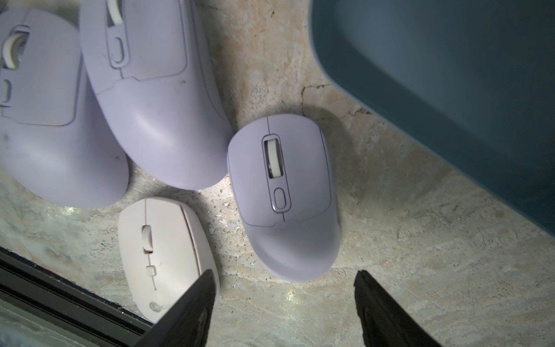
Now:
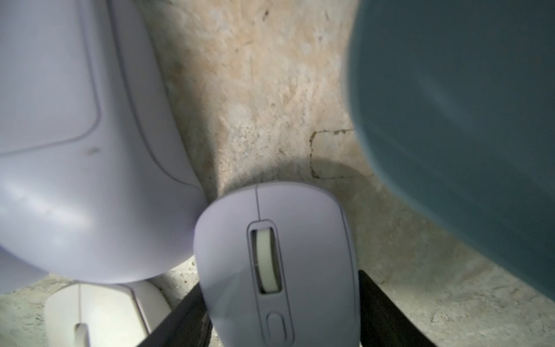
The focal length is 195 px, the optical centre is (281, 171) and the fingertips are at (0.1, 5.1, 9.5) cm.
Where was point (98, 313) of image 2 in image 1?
[157, 219]
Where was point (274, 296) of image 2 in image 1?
[278, 178]
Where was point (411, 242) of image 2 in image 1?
[375, 168]
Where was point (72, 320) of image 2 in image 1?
[139, 224]
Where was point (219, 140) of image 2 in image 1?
[242, 95]
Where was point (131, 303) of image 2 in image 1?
[181, 212]
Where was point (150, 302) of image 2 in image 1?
[192, 217]
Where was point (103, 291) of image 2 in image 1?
[161, 203]
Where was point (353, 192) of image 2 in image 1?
[331, 129]
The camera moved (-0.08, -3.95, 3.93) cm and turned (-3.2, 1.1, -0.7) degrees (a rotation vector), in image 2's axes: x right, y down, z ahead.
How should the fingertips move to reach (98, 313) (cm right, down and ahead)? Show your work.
Same point in image 1: (157, 219)
Lens distortion: small
Without the rotation = (157, 219) rotated by (3.2, -1.1, 0.7) degrees = (153, 207)
Parallax in y = 207 - 313 = -106 px
Pixels from centre = 207 - 171 = 36 px
Depth = (focal length · move down - pixels from centre · move ahead) / parallax = (195 · (-3.95) - 36 · 3.93) / (-106) = (-770.25 - 141.48) / (-106) = -911.73 / (-106) = 8.6 cm
Right of the camera ≈ -8.1 cm
Down from the camera ≈ 5.8 cm
From the fingertips = (right, down, depth) - fingertips = (-8.1, 5.8, 8.6) - (0.1, 5.1, 9.5) = (-8.2, 0.7, -0.9) cm
Between the fingers? no
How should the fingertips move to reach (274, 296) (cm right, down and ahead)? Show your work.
Same point in image 1: (278, 178)
Lens distortion: small
Without the rotation = (278, 178) rotated by (3.2, -1.1, 0.7) degrees = (274, 167)
Parallax in y = 167 - 296 = -129 px
Pixels from centre = 167 - 171 = -4 px
Depth = (focal length · move down - pixels from centre · move ahead) / parallax = (195 · (-3.95) - (-4) · 3.93) / (-129) = (-770.25 - (-15.72)) / (-129) = -754.53 / (-129) = 5.8 cm
Right of the camera ≈ -0.2 cm
Down from the camera ≈ 3.5 cm
From the fingertips = (right, down, depth) - fingertips = (-0.2, 3.5, 5.8) - (0.1, 5.1, 9.5) = (-0.3, -1.6, -3.7) cm
Between the fingers? no
